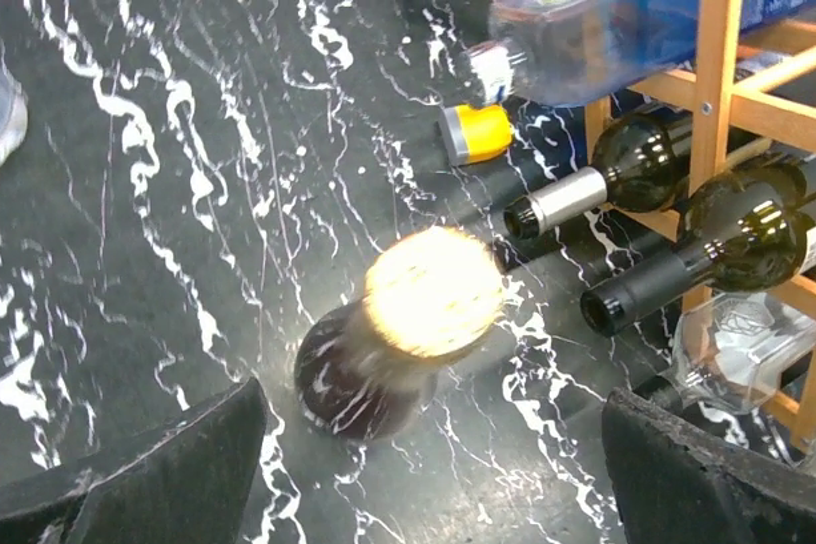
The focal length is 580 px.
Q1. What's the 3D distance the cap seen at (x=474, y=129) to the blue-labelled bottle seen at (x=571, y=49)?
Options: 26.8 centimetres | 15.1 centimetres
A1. 15.1 centimetres

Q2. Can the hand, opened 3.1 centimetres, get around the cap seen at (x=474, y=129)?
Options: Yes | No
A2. No

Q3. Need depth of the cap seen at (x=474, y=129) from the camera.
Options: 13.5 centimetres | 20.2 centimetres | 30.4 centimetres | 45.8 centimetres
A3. 45.8 centimetres

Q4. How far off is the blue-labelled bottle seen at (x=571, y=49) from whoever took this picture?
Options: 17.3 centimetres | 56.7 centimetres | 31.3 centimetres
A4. 31.3 centimetres

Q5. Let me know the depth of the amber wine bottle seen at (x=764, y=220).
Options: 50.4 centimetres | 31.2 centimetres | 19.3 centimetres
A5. 31.2 centimetres

